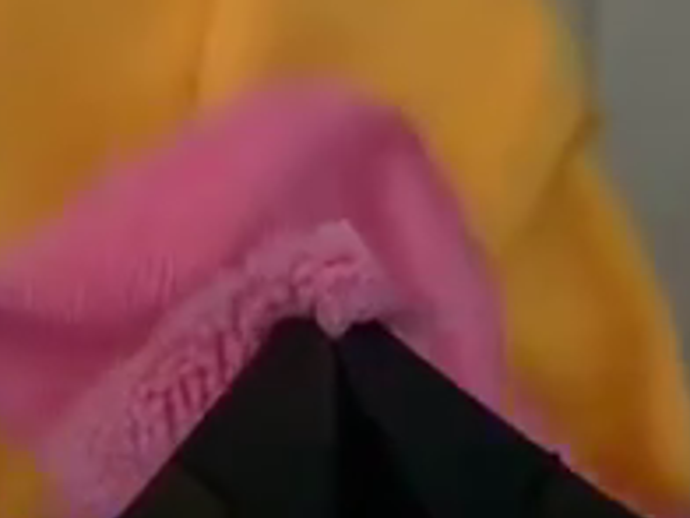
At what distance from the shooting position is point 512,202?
27.5 cm

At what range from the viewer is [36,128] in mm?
231

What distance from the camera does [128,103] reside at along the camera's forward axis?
0.239 metres

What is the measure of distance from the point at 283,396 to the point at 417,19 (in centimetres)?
19.2

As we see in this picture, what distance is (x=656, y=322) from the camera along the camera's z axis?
289mm

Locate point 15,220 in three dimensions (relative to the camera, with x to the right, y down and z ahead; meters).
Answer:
(-0.068, -0.008, 0.231)

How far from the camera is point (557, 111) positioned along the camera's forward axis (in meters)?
0.281

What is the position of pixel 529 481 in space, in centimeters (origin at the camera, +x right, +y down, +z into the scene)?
(1.1, 1.4, 7.4)

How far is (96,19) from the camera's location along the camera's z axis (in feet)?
0.762

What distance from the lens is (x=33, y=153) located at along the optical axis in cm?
23.1

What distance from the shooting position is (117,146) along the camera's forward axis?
9.47 inches

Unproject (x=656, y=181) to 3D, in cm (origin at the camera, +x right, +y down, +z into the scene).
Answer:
(9.1, -2.4, 34.5)

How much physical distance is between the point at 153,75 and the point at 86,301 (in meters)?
0.109

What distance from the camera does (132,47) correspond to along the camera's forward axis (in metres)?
0.236
